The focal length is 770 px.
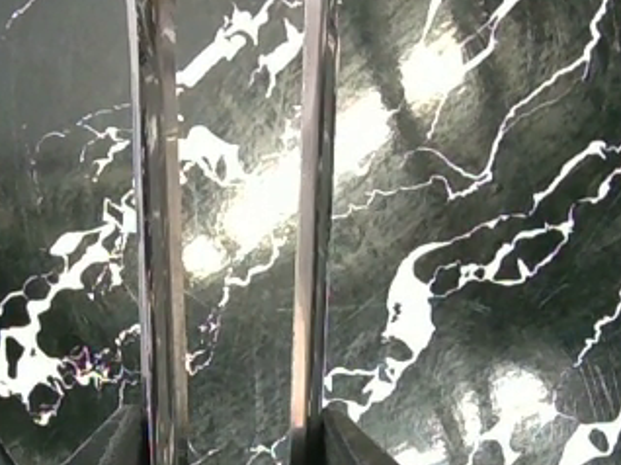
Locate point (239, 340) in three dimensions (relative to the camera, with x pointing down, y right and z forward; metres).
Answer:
(0.036, -0.024, 0.254)

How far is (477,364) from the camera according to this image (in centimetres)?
22.7

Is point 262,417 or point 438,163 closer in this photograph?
point 438,163

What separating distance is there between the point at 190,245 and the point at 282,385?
2.21 inches

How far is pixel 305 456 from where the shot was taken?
12.7 cm

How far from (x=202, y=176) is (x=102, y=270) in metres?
0.054

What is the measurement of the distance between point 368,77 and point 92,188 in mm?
105

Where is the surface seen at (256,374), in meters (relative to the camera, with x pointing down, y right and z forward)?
(0.048, -0.018, 0.253)

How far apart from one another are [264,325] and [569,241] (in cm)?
9.6

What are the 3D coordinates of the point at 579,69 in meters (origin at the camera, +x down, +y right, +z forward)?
(-0.042, 0.069, 0.211)

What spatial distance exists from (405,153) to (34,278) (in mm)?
147

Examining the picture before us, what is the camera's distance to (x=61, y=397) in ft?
0.932

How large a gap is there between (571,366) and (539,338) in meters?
0.011

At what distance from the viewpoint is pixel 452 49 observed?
221 millimetres

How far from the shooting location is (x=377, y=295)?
23.6 centimetres

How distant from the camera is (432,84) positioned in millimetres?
224

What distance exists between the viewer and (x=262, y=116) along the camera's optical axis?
0.797ft

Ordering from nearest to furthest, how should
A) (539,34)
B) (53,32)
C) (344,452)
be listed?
(344,452)
(539,34)
(53,32)

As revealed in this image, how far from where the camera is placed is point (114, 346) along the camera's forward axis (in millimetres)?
273

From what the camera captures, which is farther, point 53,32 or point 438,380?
point 53,32

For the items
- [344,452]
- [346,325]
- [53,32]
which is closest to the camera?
[344,452]

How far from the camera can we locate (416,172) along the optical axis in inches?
8.98

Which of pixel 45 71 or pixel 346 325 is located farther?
pixel 45 71
